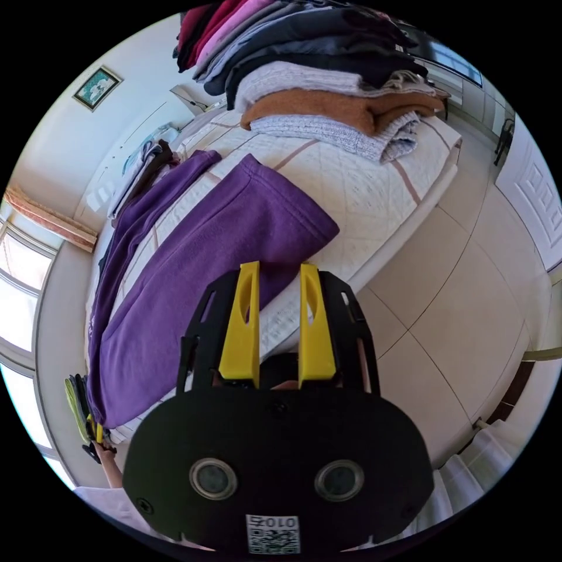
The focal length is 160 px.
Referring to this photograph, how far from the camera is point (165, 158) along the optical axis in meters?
0.31

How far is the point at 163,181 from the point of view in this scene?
0.30 m

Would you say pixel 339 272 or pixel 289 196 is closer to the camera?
pixel 289 196

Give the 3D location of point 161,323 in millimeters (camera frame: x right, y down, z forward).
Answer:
(-177, 53, 204)

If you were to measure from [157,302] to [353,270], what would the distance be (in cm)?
27.9

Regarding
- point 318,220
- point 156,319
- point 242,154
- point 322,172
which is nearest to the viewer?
point 318,220

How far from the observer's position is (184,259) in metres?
0.20

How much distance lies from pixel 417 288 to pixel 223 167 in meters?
0.81

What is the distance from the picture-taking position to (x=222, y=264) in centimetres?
17.9

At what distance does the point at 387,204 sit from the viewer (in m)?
0.16

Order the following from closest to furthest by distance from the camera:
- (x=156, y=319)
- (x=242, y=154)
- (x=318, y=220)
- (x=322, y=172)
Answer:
(x=318, y=220)
(x=322, y=172)
(x=156, y=319)
(x=242, y=154)

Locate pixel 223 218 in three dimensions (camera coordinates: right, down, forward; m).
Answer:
(-0.071, -0.087, 0.191)

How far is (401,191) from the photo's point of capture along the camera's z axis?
153mm

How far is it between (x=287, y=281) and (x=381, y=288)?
0.63m

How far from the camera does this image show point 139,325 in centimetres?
22.2

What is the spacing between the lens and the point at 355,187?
15.6 centimetres

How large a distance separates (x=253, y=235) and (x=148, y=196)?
1.326ft

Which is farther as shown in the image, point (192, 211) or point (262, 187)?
point (192, 211)

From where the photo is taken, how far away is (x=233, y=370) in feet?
0.20

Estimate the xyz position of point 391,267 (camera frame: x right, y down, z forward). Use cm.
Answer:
(49.5, -8.8, 63.3)

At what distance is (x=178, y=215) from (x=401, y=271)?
2.687ft

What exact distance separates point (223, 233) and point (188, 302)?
9.8 cm

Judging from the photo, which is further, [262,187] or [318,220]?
[262,187]
